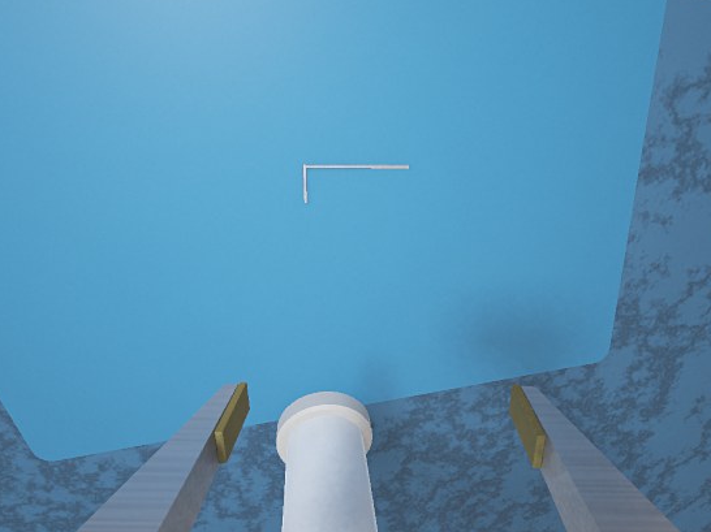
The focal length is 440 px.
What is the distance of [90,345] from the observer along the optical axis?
0.362 metres

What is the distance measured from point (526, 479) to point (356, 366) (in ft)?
0.877

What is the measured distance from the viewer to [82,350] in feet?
1.193

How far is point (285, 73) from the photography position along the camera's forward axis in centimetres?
29.2

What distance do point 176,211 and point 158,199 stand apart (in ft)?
0.047

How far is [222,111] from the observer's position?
298 mm

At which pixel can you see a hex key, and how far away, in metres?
(344,167), 0.320 metres

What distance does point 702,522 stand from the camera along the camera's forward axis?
1.904 feet

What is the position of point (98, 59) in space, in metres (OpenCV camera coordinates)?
(-0.160, -0.129, 0.277)

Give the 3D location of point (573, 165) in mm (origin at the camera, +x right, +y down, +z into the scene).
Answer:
(173, -79, 342)

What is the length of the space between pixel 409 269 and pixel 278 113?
6.27 inches

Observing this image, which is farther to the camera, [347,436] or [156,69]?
[347,436]

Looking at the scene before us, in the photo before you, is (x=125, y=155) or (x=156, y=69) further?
(x=125, y=155)

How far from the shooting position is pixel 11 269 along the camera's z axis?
329mm

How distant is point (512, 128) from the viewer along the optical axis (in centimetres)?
32.4

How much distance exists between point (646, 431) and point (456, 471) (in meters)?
0.222

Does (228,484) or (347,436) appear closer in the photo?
(347,436)

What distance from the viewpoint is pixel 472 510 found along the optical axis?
20.15 inches
